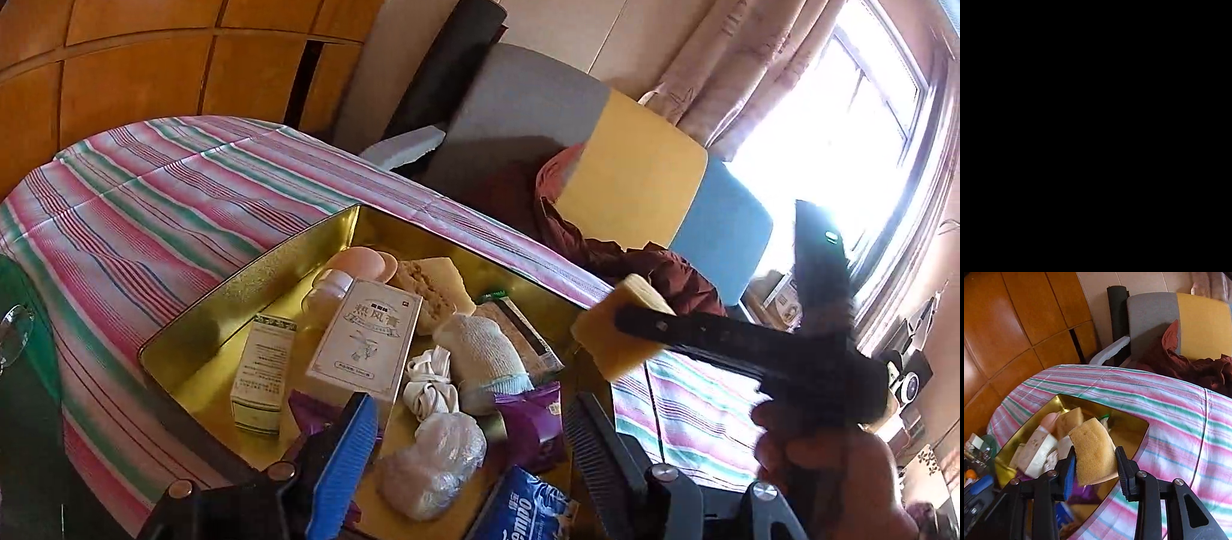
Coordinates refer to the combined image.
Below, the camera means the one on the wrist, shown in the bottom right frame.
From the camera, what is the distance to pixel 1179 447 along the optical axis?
0.631 ft

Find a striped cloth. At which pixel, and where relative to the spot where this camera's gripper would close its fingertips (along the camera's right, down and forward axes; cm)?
[1179, 412], offset (19.0, -3.5, 12.3)

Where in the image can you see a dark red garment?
(1221,375)

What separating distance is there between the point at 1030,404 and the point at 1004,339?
1.804 ft

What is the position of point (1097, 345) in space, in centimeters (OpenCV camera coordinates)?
(-0.2, -67.2, 129.3)

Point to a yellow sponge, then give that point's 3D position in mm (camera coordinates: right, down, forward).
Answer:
[1095,453], at (-2, 38, 95)

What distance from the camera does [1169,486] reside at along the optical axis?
0.200 ft

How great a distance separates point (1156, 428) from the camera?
23.8 centimetres

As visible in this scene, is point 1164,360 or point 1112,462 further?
point 1164,360

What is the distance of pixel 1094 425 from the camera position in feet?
0.372

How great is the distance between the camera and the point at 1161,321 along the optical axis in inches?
24.43

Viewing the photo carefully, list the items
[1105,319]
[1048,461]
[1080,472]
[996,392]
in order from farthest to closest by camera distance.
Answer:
1. [1105,319]
2. [996,392]
3. [1048,461]
4. [1080,472]

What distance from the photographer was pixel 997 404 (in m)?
0.630

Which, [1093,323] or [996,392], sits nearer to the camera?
[996,392]

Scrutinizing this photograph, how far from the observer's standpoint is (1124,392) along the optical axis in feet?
1.150

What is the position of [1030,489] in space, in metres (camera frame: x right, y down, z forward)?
(-0.042, 0.050, 0.057)

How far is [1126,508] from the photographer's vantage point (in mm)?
146

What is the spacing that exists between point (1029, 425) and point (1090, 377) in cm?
27.7

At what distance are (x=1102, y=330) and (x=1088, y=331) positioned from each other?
16.8cm

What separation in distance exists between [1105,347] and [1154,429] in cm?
130.1
